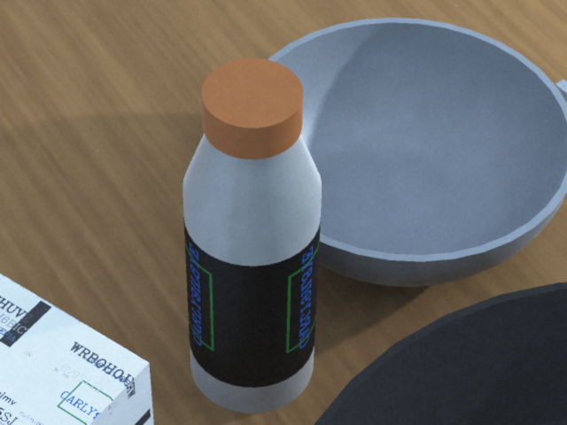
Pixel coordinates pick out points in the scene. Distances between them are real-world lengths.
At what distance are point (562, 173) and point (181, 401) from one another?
162 millimetres

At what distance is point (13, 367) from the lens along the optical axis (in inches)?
18.55

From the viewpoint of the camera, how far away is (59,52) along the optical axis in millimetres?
674

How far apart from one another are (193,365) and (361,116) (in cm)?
13.8

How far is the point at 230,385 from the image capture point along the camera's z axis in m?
0.54

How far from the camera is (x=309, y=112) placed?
2.057 ft

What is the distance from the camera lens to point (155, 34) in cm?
68.3

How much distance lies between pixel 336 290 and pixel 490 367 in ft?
0.26

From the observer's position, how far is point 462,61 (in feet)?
2.06

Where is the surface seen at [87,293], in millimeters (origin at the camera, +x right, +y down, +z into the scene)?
(-72, 30, 585)

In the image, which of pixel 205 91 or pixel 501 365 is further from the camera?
pixel 501 365

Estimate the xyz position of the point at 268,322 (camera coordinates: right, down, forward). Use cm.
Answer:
(-0.5, 3.6, 51.4)

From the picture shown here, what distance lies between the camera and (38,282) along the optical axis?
1.932 ft

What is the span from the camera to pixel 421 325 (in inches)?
22.75

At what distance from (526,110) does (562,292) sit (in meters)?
0.10

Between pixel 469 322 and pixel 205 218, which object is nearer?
pixel 205 218

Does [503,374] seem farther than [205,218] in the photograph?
Yes

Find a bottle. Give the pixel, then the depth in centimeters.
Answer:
(252, 239), 48.4 centimeters
